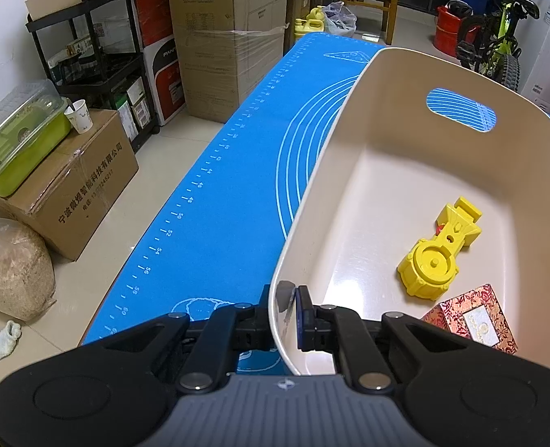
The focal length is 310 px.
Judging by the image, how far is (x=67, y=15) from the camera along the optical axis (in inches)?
20.32

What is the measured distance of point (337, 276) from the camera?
9.27 inches

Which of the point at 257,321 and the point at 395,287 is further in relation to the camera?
the point at 395,287

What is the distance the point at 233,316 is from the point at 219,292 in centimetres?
13.7

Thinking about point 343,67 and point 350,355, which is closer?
point 350,355

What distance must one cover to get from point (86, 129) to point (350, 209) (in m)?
0.785

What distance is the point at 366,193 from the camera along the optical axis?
0.284 metres

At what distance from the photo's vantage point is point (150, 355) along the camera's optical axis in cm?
6.4

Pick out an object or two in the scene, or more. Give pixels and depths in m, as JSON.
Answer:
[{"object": "yellow toy", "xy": [437, 255], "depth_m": 0.217}, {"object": "bin", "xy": [409, 182], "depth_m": 0.294}]

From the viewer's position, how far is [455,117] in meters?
0.382

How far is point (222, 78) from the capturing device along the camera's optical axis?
36.18 inches

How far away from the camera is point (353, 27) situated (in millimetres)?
1464

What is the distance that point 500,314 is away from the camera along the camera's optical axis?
0.558ft

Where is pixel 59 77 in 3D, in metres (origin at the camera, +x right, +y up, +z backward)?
(-0.721, 0.477, -0.734)

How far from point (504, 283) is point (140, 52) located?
3.470 ft

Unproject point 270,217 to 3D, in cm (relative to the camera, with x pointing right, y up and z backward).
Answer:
(-0.4, 0.5, -27.0)

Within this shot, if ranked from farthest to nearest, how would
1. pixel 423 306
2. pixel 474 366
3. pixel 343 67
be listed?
1. pixel 343 67
2. pixel 423 306
3. pixel 474 366

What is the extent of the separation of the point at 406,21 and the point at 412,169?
256.2cm
